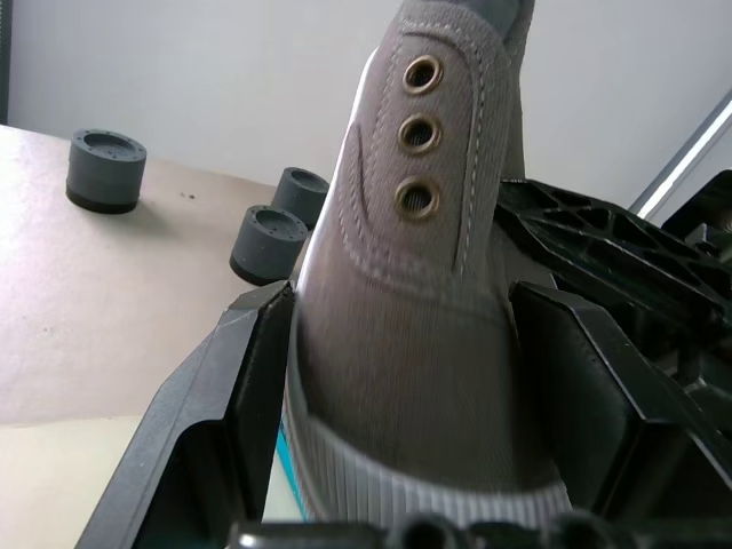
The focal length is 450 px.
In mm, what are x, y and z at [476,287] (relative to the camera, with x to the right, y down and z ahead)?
(22, 2, 87)

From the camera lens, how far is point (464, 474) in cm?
8.2

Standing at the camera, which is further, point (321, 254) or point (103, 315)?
point (103, 315)

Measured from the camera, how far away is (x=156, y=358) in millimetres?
275

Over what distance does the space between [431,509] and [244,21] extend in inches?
22.74

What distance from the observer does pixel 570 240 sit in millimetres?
110

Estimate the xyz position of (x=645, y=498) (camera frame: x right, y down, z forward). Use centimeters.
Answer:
(4.2, 3.3, 6.6)

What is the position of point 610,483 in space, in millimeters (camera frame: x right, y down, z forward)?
(38, 32, 68)

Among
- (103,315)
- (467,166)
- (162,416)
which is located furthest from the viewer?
(103,315)

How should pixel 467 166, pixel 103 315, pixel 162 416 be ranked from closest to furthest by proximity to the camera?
pixel 162 416
pixel 467 166
pixel 103 315

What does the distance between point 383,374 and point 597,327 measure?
3.8 centimetres

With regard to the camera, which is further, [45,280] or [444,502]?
[45,280]

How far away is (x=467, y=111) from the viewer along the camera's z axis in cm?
8.6

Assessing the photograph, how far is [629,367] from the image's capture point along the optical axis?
0.067m

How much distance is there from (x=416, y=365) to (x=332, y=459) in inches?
0.96

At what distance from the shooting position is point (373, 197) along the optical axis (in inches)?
3.46

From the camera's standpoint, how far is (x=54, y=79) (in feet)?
1.576

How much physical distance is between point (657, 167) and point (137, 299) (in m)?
0.990

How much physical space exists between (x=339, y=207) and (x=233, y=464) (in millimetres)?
51

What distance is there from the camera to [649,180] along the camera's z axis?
91.7 cm

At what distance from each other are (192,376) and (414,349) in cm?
3.8

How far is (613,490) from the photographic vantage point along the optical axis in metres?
0.068

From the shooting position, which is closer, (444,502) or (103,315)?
(444,502)
